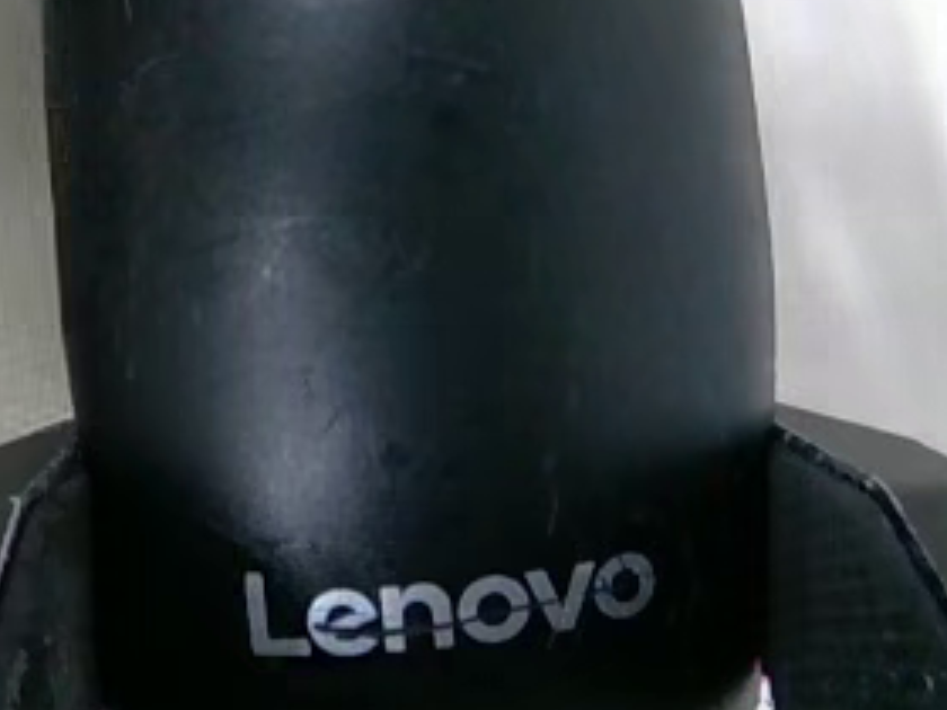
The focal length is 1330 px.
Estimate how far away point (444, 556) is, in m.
0.080
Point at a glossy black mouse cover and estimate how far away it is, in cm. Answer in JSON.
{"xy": [410, 211], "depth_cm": 8.3}
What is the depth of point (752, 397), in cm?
9.1
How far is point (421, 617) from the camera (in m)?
0.080
